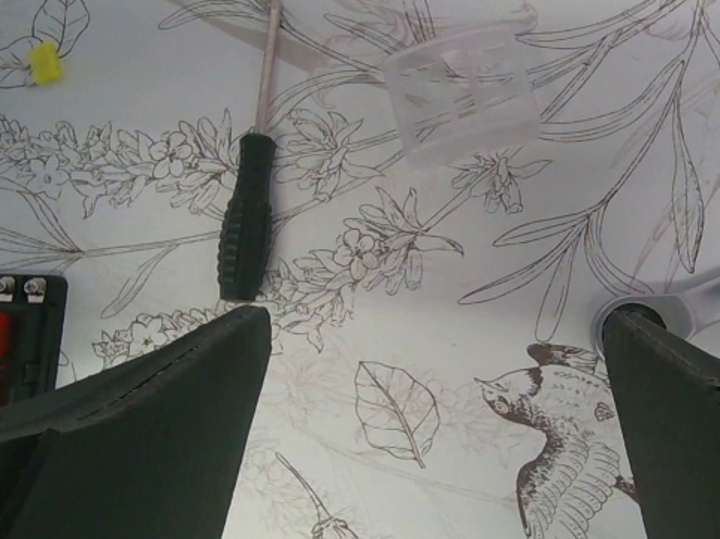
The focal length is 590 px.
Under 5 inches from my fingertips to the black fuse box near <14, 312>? no
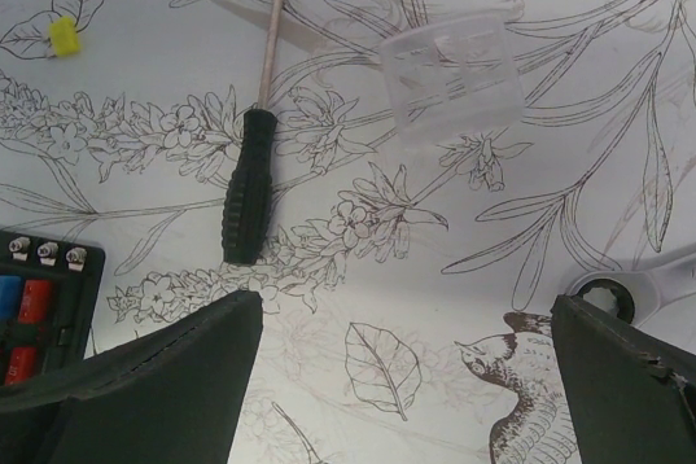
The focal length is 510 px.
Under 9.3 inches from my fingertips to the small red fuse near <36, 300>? yes
